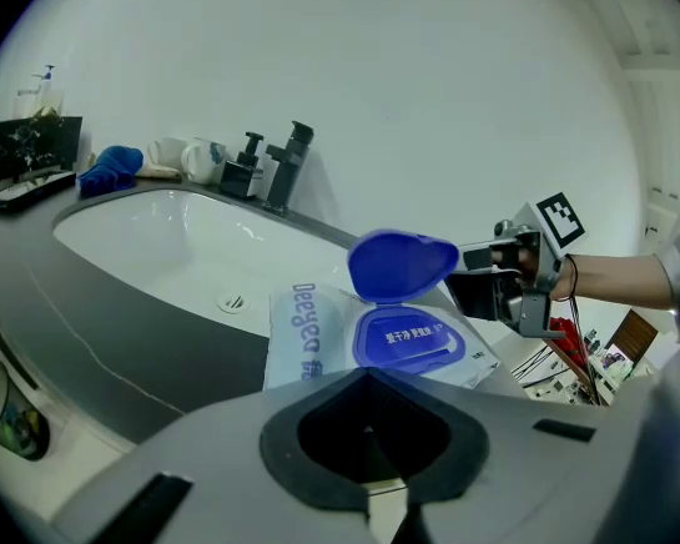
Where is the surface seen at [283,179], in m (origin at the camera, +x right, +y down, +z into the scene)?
(-0.119, -0.193, 0.369)

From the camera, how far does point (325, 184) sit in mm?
440

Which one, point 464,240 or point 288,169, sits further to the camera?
point 464,240

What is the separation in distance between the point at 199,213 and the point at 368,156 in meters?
0.398

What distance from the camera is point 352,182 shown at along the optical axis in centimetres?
44.0

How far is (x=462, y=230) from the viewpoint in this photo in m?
0.488

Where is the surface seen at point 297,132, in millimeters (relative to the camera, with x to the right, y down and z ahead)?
(-89, -275, 327)

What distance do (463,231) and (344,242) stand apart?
36.7 cm

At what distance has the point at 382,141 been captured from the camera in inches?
15.52

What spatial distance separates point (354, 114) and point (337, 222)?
0.269 metres

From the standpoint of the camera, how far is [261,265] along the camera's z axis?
389 millimetres

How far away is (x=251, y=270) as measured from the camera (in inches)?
15.16

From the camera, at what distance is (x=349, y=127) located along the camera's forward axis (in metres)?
0.380

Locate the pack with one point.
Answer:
(322, 336)

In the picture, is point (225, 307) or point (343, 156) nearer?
point (225, 307)

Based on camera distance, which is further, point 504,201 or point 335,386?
point 504,201

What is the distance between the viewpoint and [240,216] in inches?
14.38

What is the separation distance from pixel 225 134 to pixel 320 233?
1.119ft
